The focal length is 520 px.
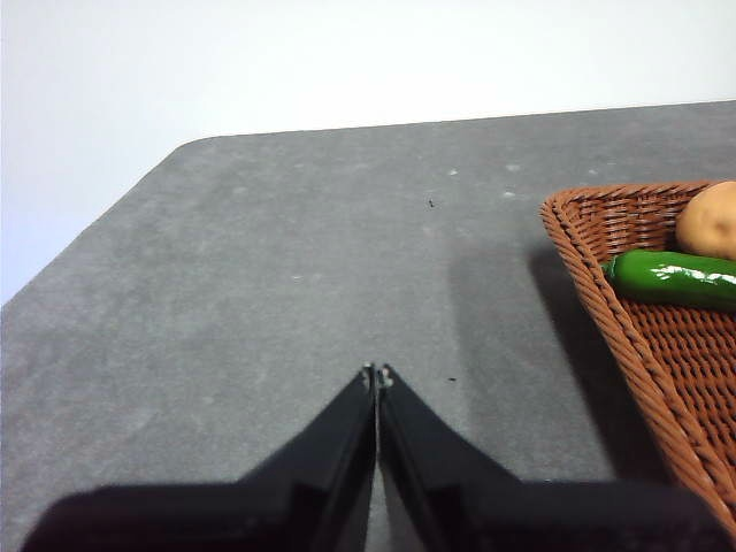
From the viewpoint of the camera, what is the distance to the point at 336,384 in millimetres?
305

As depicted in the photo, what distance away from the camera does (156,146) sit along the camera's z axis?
0.749 metres

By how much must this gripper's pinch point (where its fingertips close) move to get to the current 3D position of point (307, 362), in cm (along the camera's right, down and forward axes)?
(-4.3, 2.7, 19.0)

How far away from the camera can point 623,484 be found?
0.188 ft

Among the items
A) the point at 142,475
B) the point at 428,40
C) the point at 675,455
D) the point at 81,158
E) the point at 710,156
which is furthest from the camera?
the point at 81,158

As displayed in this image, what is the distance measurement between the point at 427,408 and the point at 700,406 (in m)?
0.217

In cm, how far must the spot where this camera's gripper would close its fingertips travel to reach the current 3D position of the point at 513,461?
15.0

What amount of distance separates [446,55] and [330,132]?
0.610 feet

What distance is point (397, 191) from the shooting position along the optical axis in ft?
1.759

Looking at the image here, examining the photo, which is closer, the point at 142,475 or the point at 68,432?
the point at 142,475

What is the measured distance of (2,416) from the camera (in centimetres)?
30.3

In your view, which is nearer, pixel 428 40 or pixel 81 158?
pixel 428 40

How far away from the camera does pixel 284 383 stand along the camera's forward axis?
309 mm

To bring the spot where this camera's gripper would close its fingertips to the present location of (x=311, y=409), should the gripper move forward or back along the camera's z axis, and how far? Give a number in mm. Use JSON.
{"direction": "forward", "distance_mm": 157}

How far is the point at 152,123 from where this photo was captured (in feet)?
2.405

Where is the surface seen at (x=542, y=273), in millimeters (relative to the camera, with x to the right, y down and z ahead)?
(123, -3, 388)

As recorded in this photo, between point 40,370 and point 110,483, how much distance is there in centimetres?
12.1

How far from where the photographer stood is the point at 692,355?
28.9 cm

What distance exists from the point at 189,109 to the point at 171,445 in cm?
56.9

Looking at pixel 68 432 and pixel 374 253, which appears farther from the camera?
pixel 374 253

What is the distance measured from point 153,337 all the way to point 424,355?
0.185 meters

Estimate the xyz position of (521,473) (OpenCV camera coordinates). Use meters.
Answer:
(0.068, 0.092, 0.246)

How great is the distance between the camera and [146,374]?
32.5 cm

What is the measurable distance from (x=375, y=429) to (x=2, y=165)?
861mm

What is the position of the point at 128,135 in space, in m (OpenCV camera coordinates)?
(-0.350, -0.200, 0.741)

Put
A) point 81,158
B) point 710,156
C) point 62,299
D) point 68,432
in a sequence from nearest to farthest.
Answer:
point 68,432 < point 62,299 < point 710,156 < point 81,158

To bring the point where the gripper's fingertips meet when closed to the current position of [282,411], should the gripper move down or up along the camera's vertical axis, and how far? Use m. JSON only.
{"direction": "down", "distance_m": 0.048}
